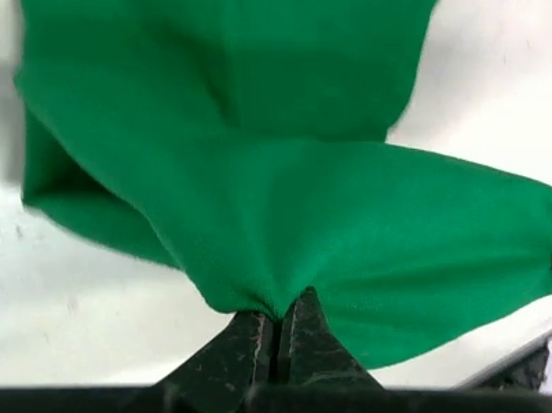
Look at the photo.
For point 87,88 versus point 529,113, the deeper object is point 529,113.
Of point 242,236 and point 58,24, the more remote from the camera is point 58,24.
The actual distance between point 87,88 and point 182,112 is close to 4.5cm.
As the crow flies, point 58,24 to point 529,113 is 37.1cm.
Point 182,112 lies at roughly 25.0cm from the camera.
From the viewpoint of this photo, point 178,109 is 24.9cm away.
